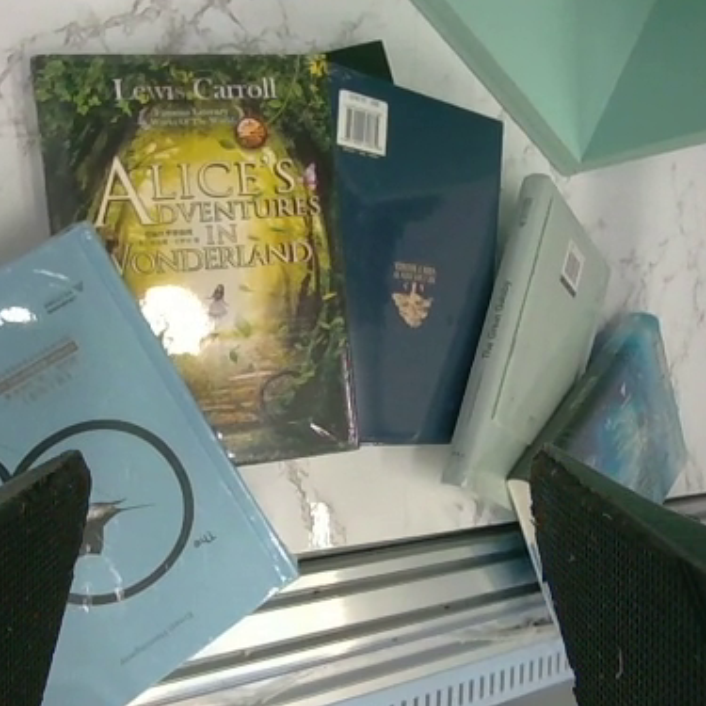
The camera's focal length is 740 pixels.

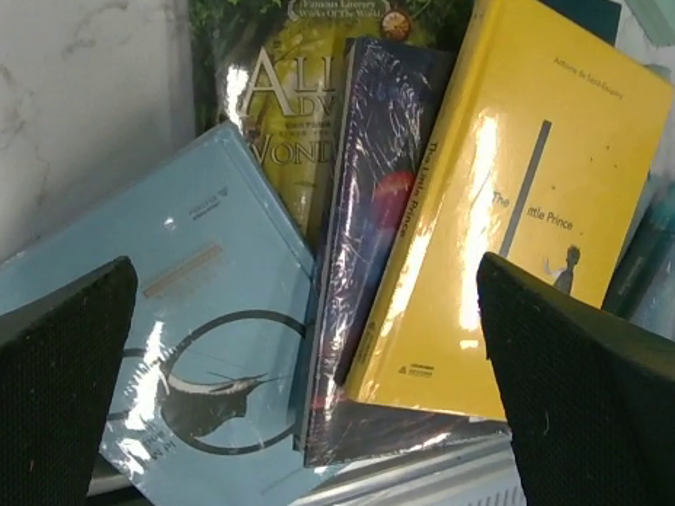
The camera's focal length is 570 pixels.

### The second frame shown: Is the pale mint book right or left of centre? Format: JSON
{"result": "left"}

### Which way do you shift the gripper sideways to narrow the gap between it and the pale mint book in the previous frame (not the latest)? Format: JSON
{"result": "left"}

